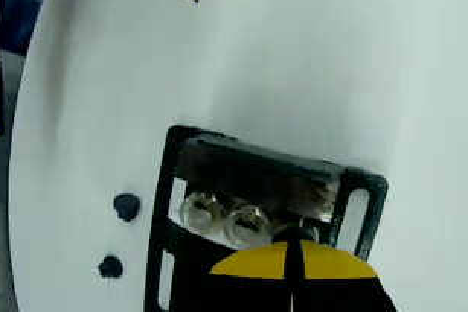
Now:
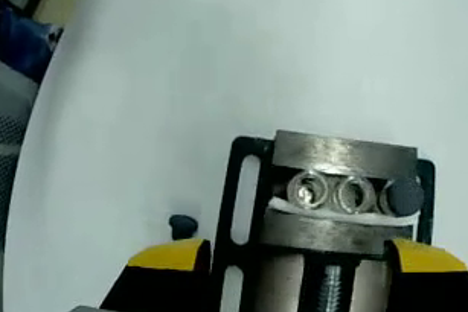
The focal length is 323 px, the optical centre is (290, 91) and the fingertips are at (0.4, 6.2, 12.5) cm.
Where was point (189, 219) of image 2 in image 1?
[135, 199]
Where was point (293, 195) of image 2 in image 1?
[184, 213]
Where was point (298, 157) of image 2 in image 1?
[200, 175]
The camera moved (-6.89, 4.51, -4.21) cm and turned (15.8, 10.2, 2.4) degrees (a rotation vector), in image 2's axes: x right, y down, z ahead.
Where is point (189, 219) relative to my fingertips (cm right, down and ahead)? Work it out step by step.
In image 1: (135, 199)
Lens distortion: too large to triangulate
Estimated depth: about 18.3 cm
Right of the camera: about -6.2 cm
Down from the camera: about 7.9 cm
From the fingertips = (right, down, depth) - fingertips = (-6.2, 7.9, 18.3) - (0.4, 6.2, 12.5) = (-6.6, 1.7, 5.8) cm
Between the fingers? no
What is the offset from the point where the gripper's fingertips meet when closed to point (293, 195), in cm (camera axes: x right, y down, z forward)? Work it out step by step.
In image 1: (184, 213)
Lens distortion: large, but it mostly cancels out here
Corrected for the turn = (184, 213) rotated by (-15.8, -10.2, -2.4) degrees = (98, 355)
Shift in x = 98 - 293 = -195 px
Pixels from centre = 98 - 290 = -192 px
Depth = (focal length * move right - pixels from centre * move ahead) / shift = (323 * (-6.89) - (-192) * (-4.21)) / (-195) = (-2225.47 - 808.32) / (-195) = -3033.79 / (-195) = 15.6 cm
Right of the camera: about 0.2 cm
Down from the camera: about 5.2 cm
From the fingertips = (right, down, depth) - fingertips = (0.2, 5.2, 15.6) - (0.4, 6.2, 12.5) = (-0.2, -1.0, 3.1) cm
Between the fingers? no
